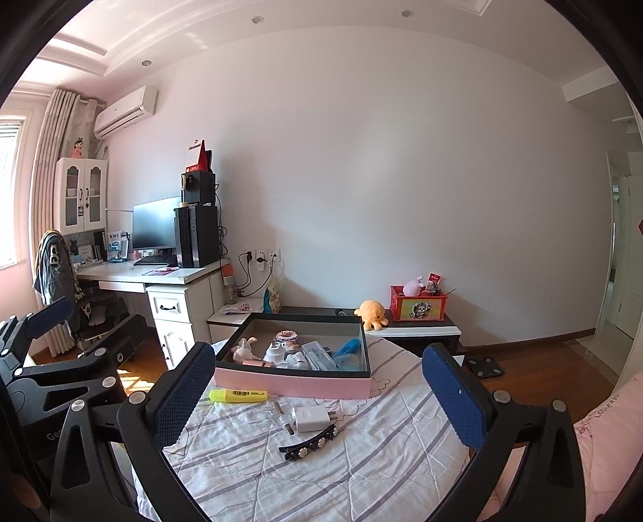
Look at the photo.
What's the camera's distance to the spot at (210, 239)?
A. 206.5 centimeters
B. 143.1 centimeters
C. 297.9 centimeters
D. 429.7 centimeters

B.

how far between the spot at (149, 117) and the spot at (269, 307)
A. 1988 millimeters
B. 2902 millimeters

A.

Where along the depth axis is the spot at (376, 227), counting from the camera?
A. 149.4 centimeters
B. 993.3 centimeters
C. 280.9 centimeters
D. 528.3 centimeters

A.

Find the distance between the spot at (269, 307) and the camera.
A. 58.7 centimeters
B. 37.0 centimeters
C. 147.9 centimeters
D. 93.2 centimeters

C.

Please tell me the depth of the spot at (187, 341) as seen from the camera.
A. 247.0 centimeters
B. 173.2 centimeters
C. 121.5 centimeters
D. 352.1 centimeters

C.

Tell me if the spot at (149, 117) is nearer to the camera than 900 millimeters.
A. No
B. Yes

A.

